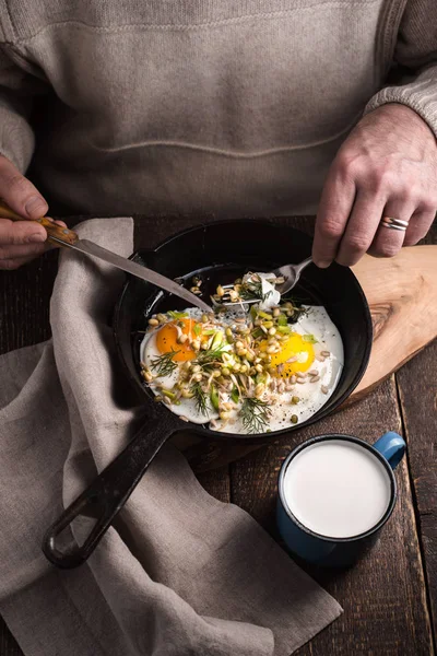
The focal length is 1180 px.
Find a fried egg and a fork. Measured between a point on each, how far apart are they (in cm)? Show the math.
Fried egg: at (280, 386), depth ≈ 88.6 cm
Fork: at (281, 288), depth ≈ 93.4 cm
Gap across the image ≈ 7.5 cm
Depth gap = 93.4 - 88.6 = 4.8 cm
Distance = √(gap across the image² + depth gap²) = √(7.5² + 4.8²) = 8.9 cm
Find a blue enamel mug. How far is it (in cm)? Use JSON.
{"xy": [337, 496], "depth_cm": 80.0}
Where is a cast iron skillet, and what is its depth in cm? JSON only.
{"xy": [213, 269], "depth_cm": 97.0}
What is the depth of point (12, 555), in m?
0.83
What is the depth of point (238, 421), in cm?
86.9
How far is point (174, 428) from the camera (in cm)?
81.5
